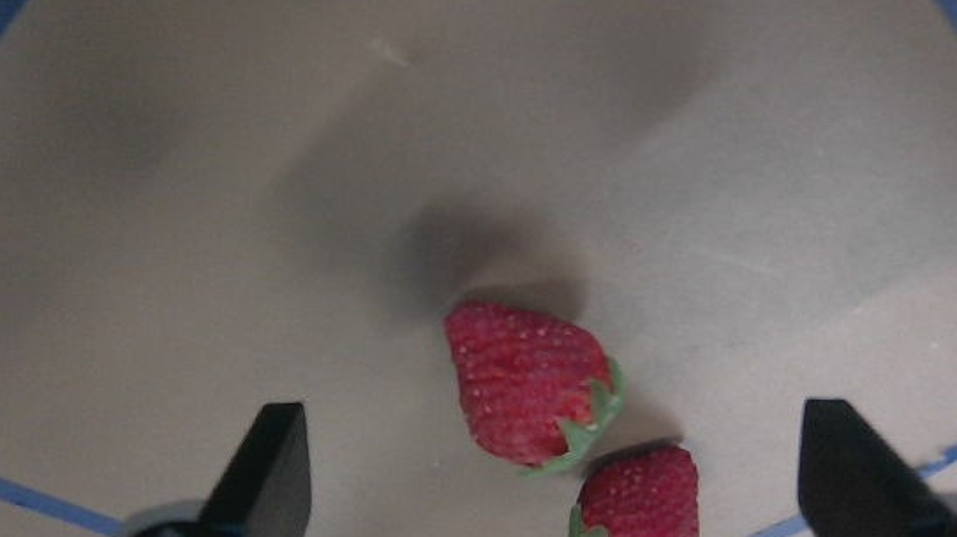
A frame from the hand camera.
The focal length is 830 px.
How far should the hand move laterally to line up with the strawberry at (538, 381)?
I need to move sideways to line up with the strawberry at (538, 381), and the move is 0.2 cm to the left.
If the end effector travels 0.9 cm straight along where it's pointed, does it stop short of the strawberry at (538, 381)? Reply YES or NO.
YES.
